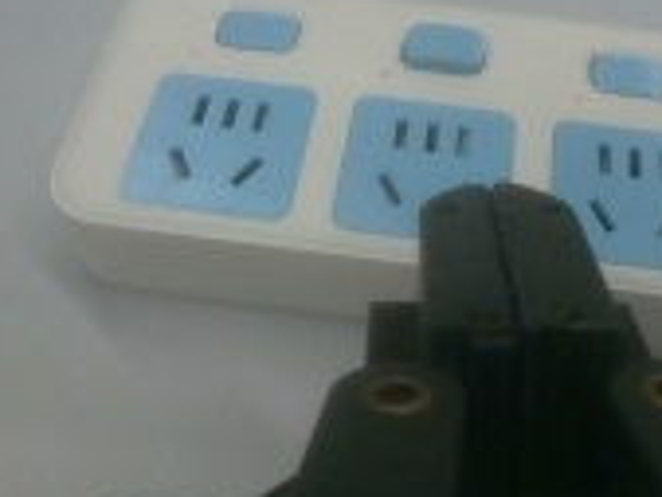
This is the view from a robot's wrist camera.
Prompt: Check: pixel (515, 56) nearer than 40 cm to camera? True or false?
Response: true

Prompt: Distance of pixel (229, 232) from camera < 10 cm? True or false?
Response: false

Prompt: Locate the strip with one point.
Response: (468, 158)

